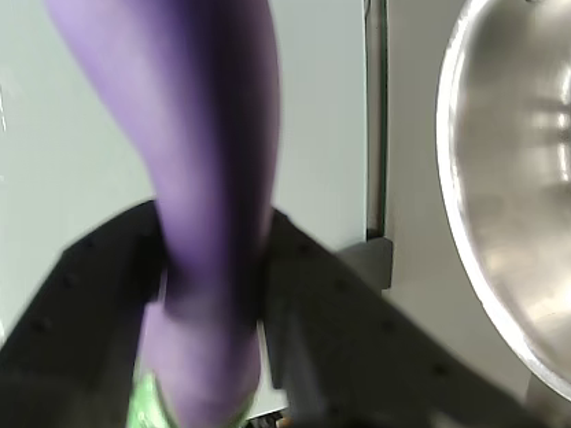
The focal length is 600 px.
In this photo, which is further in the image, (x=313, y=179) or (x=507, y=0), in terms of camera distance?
(x=313, y=179)

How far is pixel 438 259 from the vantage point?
50.5cm

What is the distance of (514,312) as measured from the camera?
11.62 inches

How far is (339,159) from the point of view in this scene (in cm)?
54.3

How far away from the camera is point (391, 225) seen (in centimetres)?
57.2

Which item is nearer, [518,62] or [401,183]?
[518,62]

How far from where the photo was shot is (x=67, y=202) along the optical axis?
1.485ft

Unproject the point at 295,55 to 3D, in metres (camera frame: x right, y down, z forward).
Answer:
(0.010, -0.136, 0.491)

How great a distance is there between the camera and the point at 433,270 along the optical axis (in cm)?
51.7

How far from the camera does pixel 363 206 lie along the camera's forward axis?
57.1 centimetres

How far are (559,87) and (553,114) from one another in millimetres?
18

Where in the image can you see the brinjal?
(183,107)

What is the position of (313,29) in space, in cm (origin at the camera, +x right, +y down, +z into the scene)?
(2.5, -16.0, 49.0)

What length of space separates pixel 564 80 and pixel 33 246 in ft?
1.35

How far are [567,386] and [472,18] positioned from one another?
0.19m

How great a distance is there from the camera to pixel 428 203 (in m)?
0.50

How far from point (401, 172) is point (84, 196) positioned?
0.916 feet
